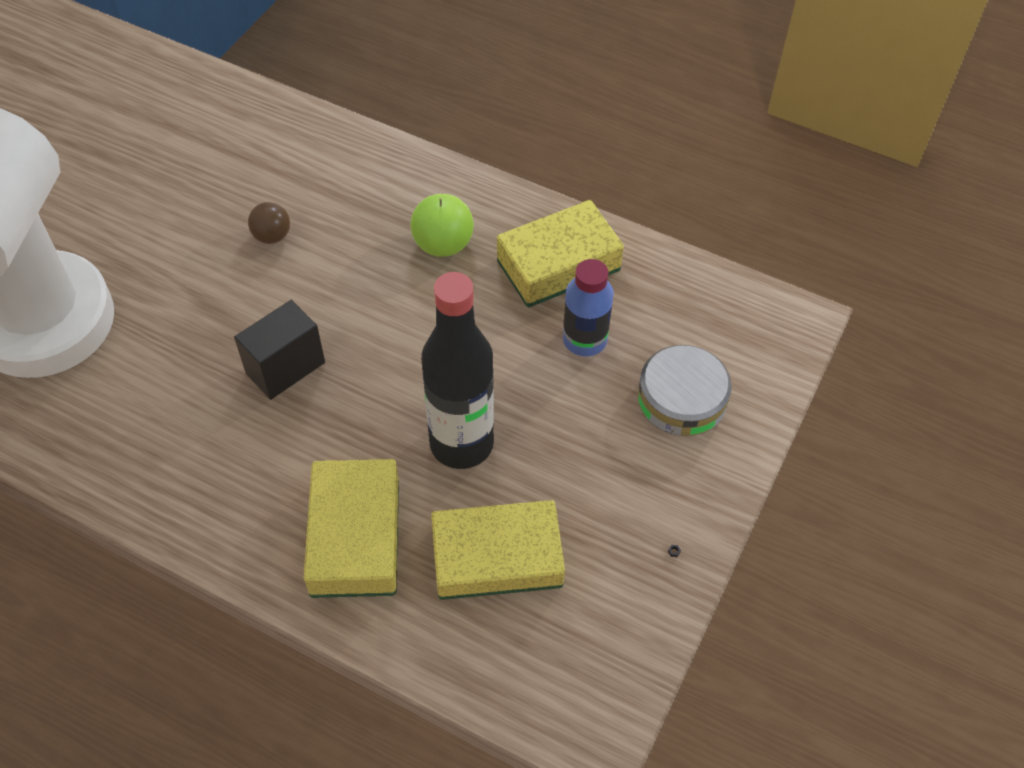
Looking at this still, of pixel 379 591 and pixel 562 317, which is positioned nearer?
pixel 379 591

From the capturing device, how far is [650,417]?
1.10 m

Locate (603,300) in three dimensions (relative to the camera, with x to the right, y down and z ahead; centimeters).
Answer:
(8.4, -7.7, 109.0)

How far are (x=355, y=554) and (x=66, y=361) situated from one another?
1.185ft

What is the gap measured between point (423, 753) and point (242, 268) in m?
0.83

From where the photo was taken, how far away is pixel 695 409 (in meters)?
1.08

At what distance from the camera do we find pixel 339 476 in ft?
3.39

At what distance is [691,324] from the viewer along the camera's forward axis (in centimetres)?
117.5

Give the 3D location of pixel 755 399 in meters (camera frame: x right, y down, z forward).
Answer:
(0.232, 0.015, 1.127)

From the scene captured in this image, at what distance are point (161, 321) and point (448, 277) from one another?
39.7 centimetres

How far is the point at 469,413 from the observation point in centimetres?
100.5

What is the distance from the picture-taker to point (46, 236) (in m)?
1.07

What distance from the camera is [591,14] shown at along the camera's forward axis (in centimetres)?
259.4

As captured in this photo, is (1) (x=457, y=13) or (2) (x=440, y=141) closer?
(2) (x=440, y=141)

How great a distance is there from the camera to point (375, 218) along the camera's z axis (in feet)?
4.09

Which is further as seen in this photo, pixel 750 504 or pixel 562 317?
pixel 562 317

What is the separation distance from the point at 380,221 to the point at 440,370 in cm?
33.6
